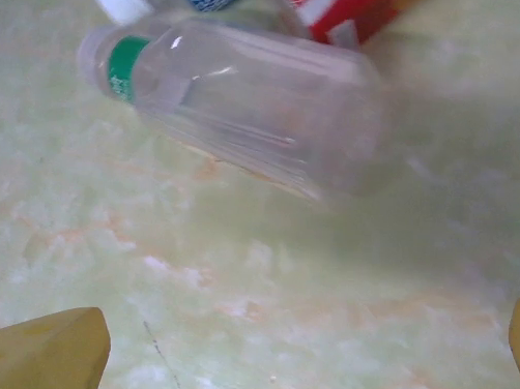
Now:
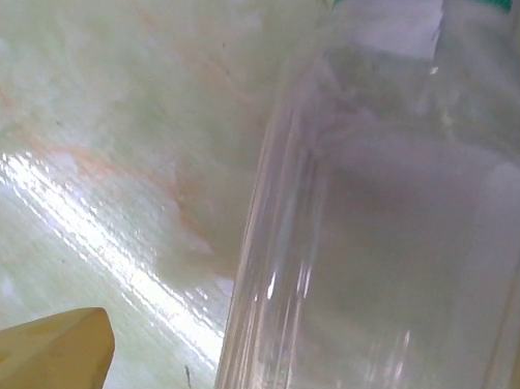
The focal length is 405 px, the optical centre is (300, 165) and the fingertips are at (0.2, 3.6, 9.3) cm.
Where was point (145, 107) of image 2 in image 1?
[87, 193]
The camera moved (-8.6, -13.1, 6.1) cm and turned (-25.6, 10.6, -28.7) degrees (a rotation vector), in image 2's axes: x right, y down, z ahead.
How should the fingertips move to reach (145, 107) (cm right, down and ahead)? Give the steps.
Same point in image 1: (87, 193)
Lens distortion: small
Without the rotation = (87, 193) rotated by (25.6, -10.6, 28.7) degrees = (9, -164)
Disparity in y = -164 − 107 = -271 px
Pixels from centre = -164 − 165 = -329 px
Depth = (focal length × move down − pixels from centre × move ahead) ÷ disparity = (405 × (-13.1) − (-329) × 6.1) ÷ (-271) = (-5305.5 − (-2006.9)) ÷ (-271) = -3298.6 ÷ (-271) = 12.2 cm
Right of the camera = (x − centre x) × depth ÷ focal length = (145 − 300) × 12.2 ÷ 405 = -4.7 cm
Down from the camera = (y − centre y) × depth ÷ focal length = (107 − 165) × 12.2 ÷ 405 = -1.7 cm
From the fingertips = (right, down, depth) − fingertips = (-4.7, -1.7, 12.2) − (0.2, 3.6, 9.3) = (-4.9, -5.3, 2.9) cm
Between the fingers? no
